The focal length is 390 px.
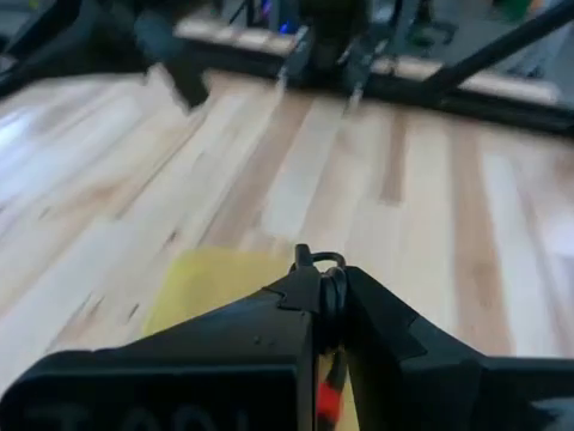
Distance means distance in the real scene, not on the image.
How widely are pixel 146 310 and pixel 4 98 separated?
1.256 ft

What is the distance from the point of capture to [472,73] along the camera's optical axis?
0.50 metres

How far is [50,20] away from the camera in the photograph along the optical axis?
26.2cm

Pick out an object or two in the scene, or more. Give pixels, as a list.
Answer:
- thin dark cable (316, 259)

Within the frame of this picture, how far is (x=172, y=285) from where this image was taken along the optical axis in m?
0.30

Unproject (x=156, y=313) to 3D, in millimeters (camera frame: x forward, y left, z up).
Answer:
(279, 95, -70)

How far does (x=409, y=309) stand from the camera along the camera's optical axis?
0.255 feet

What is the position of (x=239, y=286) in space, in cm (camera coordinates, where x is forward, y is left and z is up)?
(30.0, 3.7, -5.5)

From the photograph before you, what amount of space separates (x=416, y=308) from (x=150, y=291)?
0.673 feet

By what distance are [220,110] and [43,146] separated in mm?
205

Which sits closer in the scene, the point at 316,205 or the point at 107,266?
the point at 107,266

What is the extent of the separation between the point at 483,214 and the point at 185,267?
29.5 centimetres

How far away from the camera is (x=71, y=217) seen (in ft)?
1.12

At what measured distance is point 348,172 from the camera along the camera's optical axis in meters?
0.42

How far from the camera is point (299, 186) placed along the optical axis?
1.311ft

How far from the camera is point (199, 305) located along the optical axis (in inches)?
11.23

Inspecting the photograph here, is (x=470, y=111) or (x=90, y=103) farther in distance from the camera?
(x=470, y=111)

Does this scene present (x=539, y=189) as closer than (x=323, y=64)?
Yes
